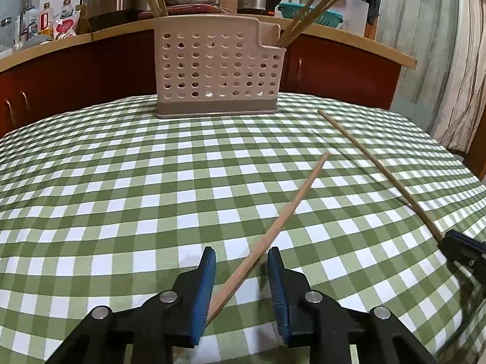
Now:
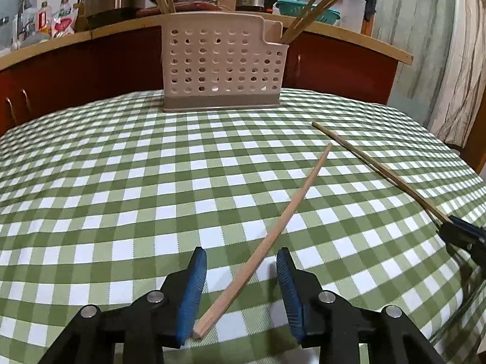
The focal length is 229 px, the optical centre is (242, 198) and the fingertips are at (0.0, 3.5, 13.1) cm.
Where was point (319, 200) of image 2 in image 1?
[310, 215]
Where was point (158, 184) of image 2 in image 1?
[142, 196]
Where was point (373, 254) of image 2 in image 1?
[364, 275]
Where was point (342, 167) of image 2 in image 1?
[338, 178]
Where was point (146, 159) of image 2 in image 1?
[133, 169]
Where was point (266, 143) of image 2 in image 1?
[258, 152]
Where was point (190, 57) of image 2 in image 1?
[183, 61]
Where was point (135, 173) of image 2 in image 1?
[121, 183]
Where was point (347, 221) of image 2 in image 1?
[339, 239]
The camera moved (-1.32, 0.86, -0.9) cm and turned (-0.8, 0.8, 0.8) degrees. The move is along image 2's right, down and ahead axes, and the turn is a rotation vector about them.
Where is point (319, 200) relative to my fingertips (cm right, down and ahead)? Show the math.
In image 1: (310, 215)
Lens distortion: too large to triangulate
Depth by eye ≈ 17.8 cm
Right of the camera ≈ 6.3 cm
Down from the camera ≈ 0.2 cm
Offset = (right, down, depth) - fingertips = (6.3, 0.2, 17.8) - (0.0, 3.5, 13.1) = (6.3, -3.3, 4.7) cm
Between the fingers? no
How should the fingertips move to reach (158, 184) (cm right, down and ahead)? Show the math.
In image 1: (142, 196)
Lens distortion: too large to triangulate
Depth by eye ≈ 17.9 cm
Right of the camera ≈ -6.9 cm
Down from the camera ≈ -1.1 cm
Offset = (right, down, depth) - fingertips = (-6.9, -1.1, 17.9) - (0.0, 3.5, 13.1) = (-6.9, -4.6, 4.8) cm
Between the fingers? no
